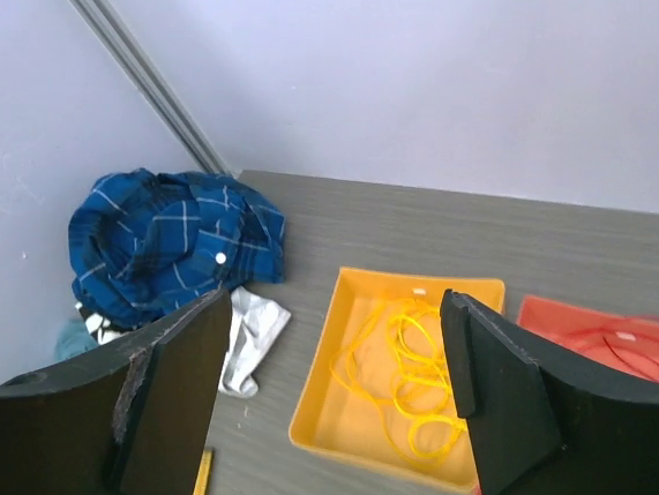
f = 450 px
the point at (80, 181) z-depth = 64 cm
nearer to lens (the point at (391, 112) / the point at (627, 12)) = The point at (627, 12)
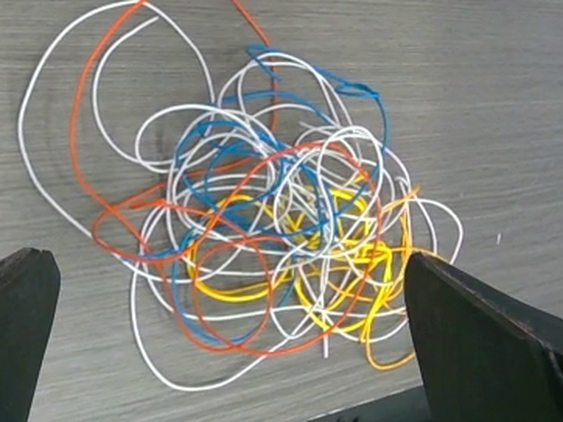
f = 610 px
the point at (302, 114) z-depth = 38 cm
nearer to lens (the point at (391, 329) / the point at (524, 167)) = The point at (391, 329)
